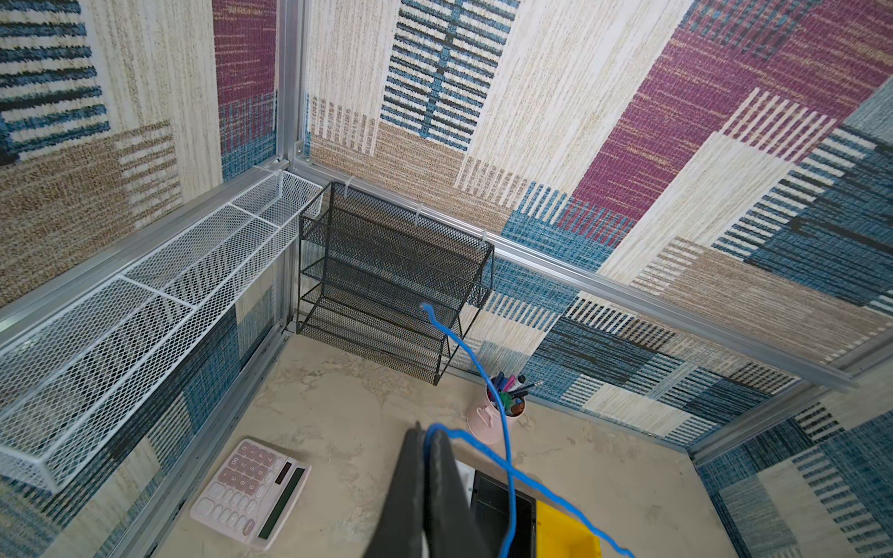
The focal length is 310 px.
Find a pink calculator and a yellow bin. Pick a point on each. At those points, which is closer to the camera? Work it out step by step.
Pink calculator: at (246, 501), depth ≈ 49.7 cm
Yellow bin: at (565, 539), depth ≈ 61.2 cm
Compare the depths: 49.7 < 61.2
Answer: pink calculator
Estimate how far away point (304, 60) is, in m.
0.506
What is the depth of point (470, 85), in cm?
48.8
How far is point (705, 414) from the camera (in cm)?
82.5
